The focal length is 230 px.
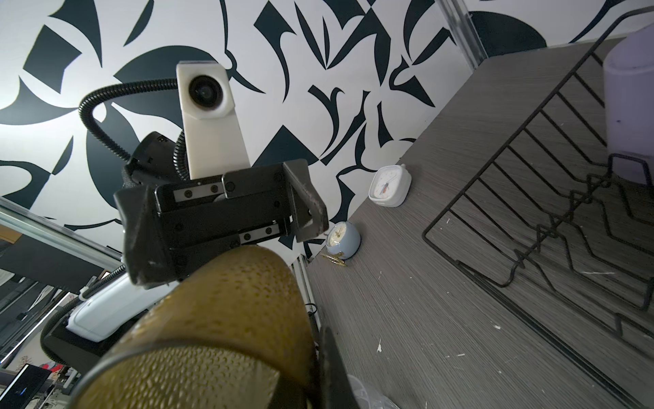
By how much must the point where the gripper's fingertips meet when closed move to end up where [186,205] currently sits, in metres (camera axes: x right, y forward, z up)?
(-0.100, 0.090, 0.052)

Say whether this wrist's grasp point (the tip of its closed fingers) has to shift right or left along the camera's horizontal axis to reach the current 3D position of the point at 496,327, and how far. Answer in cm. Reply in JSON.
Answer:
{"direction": "right", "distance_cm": 23.9}

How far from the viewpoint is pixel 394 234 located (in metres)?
0.504

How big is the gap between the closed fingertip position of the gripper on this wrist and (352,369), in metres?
0.396

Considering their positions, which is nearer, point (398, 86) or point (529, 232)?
point (529, 232)

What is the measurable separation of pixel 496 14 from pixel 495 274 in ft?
1.829

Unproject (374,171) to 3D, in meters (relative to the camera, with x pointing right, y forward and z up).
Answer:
(0.192, 0.710, 0.102)

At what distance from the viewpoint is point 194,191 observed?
0.608 feet

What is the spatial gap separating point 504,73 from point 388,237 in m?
0.426

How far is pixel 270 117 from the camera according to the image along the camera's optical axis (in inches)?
23.01

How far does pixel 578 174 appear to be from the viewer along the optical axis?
31.2 cm

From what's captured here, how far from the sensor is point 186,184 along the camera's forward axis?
0.186 metres

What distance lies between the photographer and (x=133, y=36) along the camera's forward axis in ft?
1.532

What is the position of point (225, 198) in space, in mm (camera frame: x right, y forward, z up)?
(-70, 186, 6)

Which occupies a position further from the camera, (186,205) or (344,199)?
(344,199)

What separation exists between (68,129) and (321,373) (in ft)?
2.353

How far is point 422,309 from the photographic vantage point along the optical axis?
374 millimetres

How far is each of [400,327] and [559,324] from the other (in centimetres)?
19.5

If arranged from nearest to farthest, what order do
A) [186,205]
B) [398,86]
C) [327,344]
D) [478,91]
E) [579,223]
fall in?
[327,344], [186,205], [579,223], [478,91], [398,86]

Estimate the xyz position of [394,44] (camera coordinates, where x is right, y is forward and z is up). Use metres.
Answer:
(0.211, 0.584, 0.390)

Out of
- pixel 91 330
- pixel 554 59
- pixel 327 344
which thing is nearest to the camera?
pixel 327 344

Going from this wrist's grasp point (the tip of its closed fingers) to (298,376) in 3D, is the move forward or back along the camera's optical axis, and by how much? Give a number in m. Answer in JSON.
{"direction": "back", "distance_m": 0.028}

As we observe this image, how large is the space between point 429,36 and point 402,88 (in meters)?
0.128

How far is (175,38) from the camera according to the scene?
19.03 inches

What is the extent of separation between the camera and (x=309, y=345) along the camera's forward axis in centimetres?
7.3

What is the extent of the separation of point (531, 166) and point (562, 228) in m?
0.114

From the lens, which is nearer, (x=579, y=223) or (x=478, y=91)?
(x=579, y=223)
